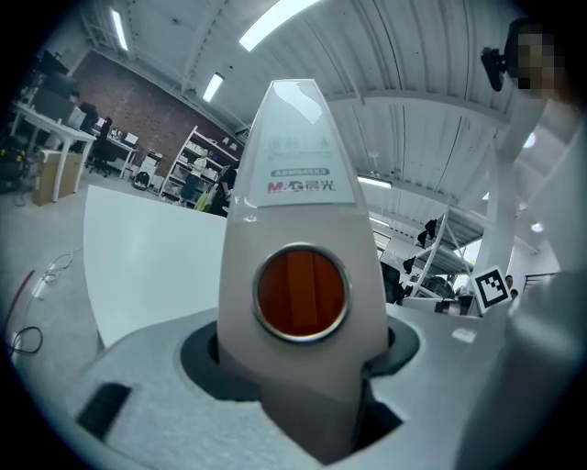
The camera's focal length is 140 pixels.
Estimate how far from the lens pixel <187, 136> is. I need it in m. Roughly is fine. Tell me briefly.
Pixel <187, 136> has a depth from the camera of 2.85 m.

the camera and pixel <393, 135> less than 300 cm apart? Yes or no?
yes

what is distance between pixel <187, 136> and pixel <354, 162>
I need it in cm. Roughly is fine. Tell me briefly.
The straight-line distance between pixel <187, 136> and pixel <354, 162> is 462 cm.

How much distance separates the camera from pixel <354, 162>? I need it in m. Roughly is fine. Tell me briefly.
Relative to the camera, pixel <354, 162> sits at a depth of 2.95 m.

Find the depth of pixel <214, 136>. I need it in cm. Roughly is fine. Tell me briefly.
From the viewpoint of this photo, pixel <214, 136> is 335 cm away.

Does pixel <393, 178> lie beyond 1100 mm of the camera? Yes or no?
yes

